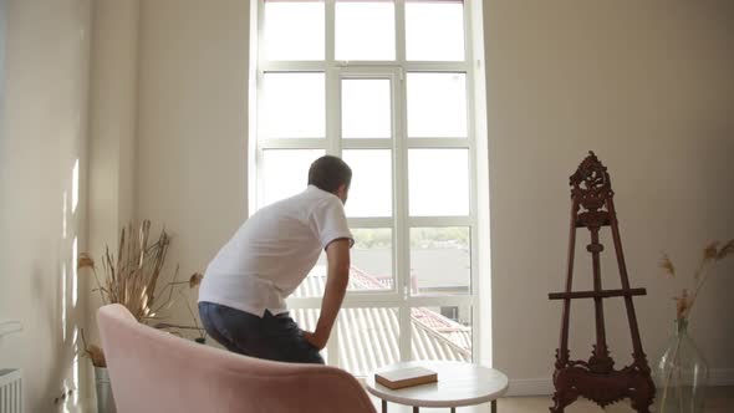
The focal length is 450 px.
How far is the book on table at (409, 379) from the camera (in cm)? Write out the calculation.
Edges: (375, 382), (435, 371)
True size ≈ 25.1 cm
Apparent size = √((435 − 375)² + (382 − 371)²) = 61 px
Distance = focal length × true size ÷ apparent size = 450 × 25.1 ÷ 61 = 185.2 cm
